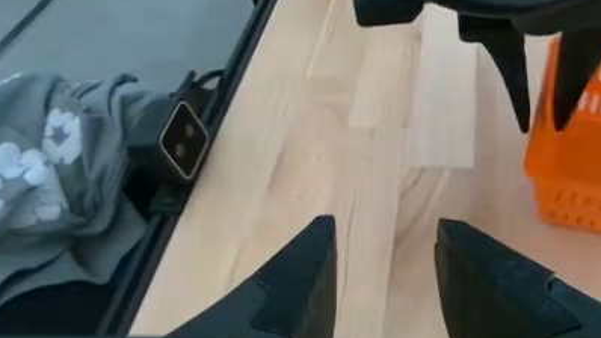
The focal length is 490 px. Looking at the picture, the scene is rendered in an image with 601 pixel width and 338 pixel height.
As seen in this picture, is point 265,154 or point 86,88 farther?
point 86,88

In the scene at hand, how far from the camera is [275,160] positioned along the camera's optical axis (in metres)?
0.359

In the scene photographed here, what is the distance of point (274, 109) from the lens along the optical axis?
0.394 m

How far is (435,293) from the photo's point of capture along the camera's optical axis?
0.887 ft

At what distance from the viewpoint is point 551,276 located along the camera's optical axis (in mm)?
74

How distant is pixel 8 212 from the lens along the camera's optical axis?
0.628 meters

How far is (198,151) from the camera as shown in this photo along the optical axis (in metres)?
0.361

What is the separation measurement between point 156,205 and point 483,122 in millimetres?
237

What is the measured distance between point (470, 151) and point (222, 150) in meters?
0.181

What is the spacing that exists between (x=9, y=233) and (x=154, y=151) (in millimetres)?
413

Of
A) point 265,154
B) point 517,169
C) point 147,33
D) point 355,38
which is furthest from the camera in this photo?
point 147,33

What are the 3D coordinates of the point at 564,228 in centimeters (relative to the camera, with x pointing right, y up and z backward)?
(15.4, -3.5, -27.4)

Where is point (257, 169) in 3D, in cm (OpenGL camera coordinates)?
(-3.0, 0.0, -35.8)

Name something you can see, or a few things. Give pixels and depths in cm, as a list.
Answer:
- grey patterned cloth (2, 177): 63.8 cm

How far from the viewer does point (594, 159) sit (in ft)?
0.970

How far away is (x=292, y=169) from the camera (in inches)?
13.78

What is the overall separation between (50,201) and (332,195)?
464 mm

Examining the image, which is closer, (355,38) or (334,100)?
(334,100)
